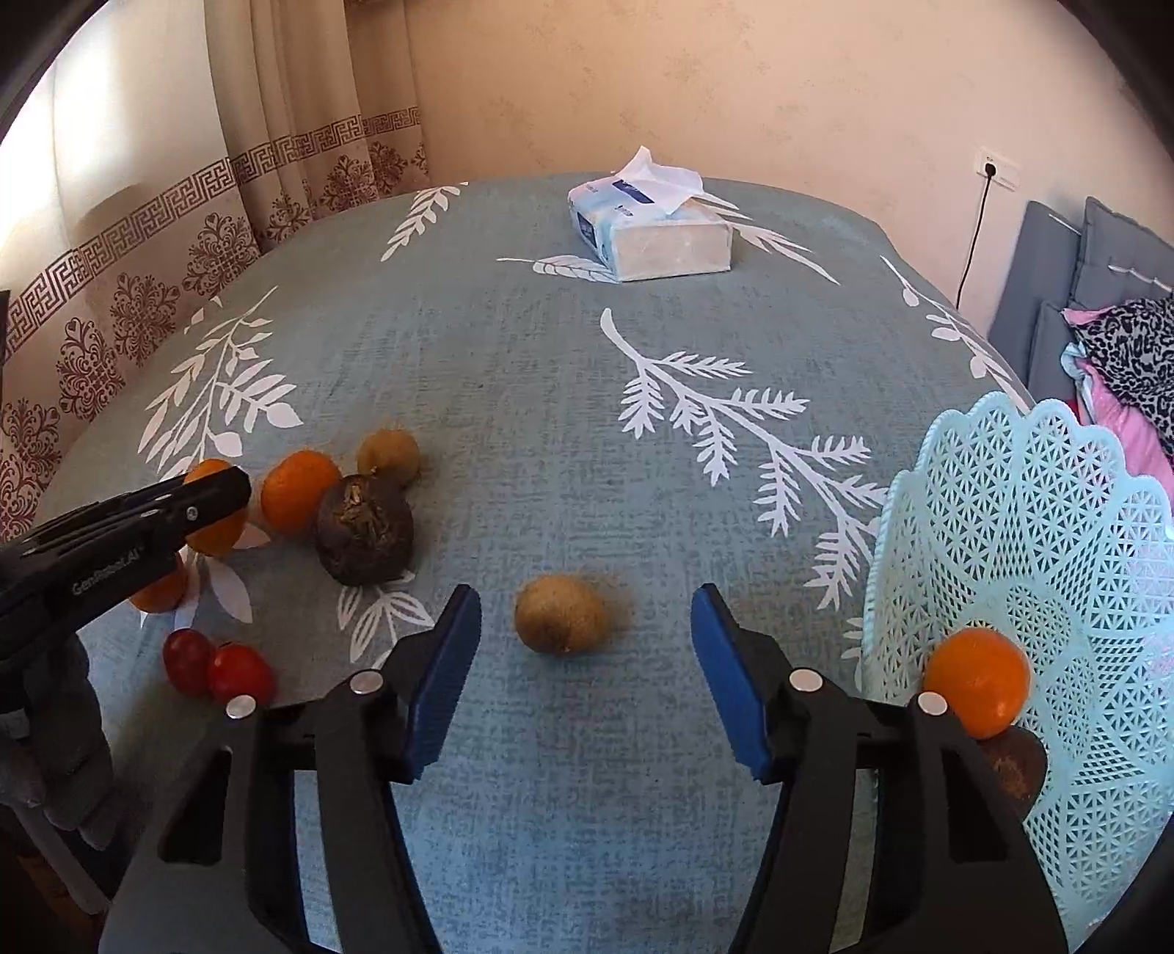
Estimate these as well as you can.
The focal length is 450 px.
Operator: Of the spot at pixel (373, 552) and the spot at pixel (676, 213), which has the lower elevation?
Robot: The spot at pixel (373, 552).
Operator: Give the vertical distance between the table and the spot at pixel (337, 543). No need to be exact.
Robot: Roughly 2 cm.
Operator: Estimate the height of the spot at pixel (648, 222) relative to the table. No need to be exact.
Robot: Roughly 4 cm.
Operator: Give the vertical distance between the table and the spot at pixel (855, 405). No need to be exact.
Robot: Roughly 0 cm.
